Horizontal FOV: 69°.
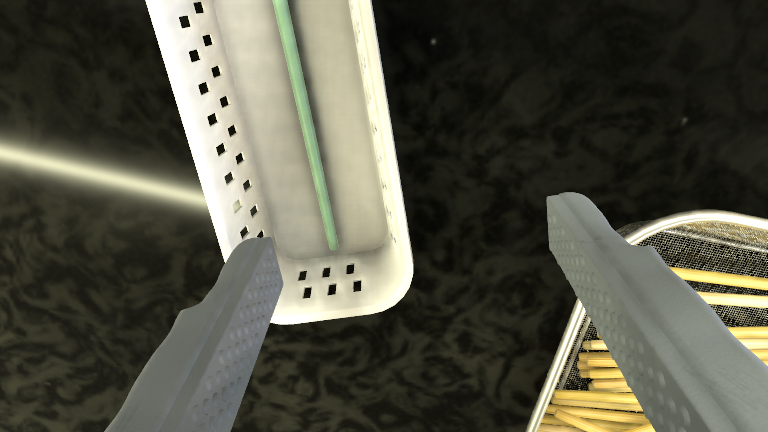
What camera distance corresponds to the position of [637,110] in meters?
0.331

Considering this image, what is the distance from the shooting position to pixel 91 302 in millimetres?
389

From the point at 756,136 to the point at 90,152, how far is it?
40.2cm

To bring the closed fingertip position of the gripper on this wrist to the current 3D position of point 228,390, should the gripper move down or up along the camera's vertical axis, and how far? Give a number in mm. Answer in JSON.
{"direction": "down", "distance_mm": 29}

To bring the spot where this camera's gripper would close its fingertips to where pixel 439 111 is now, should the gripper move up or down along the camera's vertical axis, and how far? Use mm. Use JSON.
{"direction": "up", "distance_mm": 69}

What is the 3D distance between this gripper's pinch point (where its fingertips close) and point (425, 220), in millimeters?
194

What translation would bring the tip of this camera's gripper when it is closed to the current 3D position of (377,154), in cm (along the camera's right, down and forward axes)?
(-1.2, -4.4, 16.4)

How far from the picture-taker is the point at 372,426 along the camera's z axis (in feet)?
1.397

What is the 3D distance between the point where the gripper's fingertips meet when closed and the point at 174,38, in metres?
0.177

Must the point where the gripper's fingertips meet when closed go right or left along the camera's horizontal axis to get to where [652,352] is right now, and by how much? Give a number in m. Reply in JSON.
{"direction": "right", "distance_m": 0.037}

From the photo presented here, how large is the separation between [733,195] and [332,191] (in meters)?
0.249

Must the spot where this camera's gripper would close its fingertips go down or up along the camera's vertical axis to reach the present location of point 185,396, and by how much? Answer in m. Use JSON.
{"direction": "down", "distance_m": 0.025}

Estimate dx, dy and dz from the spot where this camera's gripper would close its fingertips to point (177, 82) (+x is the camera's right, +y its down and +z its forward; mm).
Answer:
(-108, -72, 106)

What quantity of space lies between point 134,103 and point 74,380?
21.9 cm

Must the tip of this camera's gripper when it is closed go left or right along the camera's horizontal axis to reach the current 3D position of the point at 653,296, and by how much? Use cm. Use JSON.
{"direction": "right", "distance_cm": 4.3}

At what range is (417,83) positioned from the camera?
0.328 meters

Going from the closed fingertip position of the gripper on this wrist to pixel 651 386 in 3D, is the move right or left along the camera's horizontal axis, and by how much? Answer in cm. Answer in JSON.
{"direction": "right", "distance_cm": 3.9}

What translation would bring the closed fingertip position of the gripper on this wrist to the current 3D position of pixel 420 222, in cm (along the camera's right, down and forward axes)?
(1.6, -0.3, 19.3)

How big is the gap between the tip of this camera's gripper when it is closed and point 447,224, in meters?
0.196

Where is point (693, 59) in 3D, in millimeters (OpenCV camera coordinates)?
(175, -89, 319)
